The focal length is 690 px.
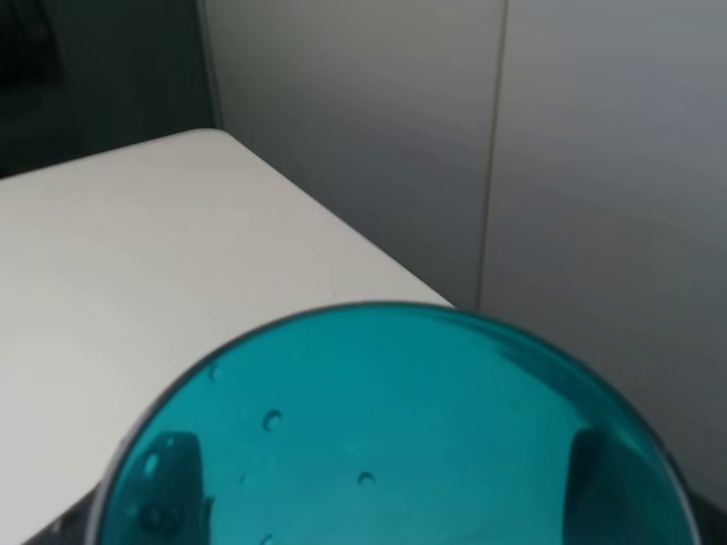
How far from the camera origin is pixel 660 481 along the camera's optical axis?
0.095 m

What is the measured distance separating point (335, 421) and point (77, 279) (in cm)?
33.0

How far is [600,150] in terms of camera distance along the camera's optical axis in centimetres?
41.2

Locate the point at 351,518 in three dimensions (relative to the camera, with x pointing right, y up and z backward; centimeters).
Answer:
(-0.3, -4.5, -12.9)

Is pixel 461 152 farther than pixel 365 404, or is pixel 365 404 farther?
pixel 461 152

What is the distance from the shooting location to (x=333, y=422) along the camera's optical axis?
12.1cm

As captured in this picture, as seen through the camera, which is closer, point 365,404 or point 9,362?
point 365,404

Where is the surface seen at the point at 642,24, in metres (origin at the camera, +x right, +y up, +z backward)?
(0.141, 0.128, -0.357)

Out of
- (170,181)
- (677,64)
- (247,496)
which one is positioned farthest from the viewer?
(170,181)

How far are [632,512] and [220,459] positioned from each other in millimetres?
63

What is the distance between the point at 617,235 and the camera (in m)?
0.431

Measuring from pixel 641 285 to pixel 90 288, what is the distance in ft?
1.087

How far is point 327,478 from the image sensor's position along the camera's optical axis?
124 mm

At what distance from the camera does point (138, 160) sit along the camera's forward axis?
0.519 m

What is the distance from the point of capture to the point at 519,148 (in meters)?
0.458

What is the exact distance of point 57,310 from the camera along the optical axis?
38.6cm

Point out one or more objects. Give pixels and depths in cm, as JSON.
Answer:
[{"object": "teal cup", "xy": [398, 444], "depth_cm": 12.4}]

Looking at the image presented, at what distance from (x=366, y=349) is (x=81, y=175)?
0.447m
